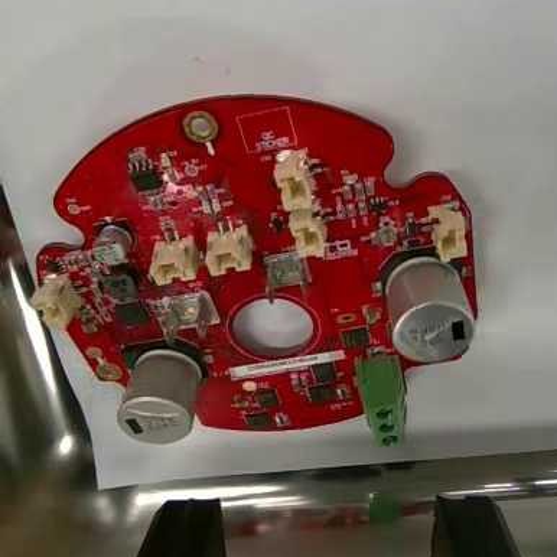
Set the gripper width for the round red circuit board: how wide is it? Answer: Approx. 9.2cm.
Tell me how far into the scene the metal tray sits, measured from the camera. Answer: Approx. 15.3cm.
